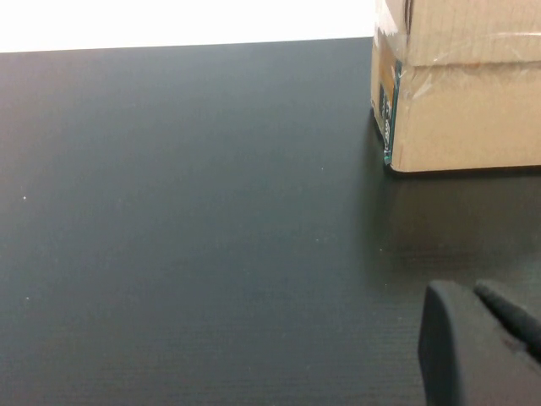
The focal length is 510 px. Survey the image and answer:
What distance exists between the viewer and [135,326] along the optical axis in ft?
0.860

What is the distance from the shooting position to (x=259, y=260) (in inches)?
11.51

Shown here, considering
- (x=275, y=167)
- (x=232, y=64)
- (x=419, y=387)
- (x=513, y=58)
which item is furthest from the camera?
(x=232, y=64)

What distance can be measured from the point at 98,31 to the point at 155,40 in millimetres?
61

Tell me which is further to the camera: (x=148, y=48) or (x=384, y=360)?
(x=148, y=48)

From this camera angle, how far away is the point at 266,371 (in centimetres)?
23.9

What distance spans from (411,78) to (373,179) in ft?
0.239

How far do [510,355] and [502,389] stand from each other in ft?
0.038

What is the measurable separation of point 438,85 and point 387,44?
0.047 metres

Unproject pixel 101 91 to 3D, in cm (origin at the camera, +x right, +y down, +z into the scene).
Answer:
(-14.9, -11.0, 46.3)

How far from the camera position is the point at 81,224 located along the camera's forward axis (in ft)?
1.067

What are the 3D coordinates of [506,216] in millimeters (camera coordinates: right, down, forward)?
(143, 1, 310)

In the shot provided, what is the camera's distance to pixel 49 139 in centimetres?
40.6

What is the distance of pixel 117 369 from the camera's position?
244 millimetres

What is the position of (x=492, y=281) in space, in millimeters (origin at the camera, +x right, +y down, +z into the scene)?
(118, 35, 272)

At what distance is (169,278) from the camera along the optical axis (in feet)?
0.939

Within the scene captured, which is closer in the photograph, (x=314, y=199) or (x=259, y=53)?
(x=314, y=199)

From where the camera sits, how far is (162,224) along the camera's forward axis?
321mm

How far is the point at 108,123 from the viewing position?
1.375 feet

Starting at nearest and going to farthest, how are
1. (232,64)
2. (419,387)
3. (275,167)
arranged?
(419,387) < (275,167) < (232,64)

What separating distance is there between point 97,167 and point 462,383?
341 mm

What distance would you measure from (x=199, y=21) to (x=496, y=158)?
0.346m

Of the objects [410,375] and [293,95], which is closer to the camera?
[410,375]
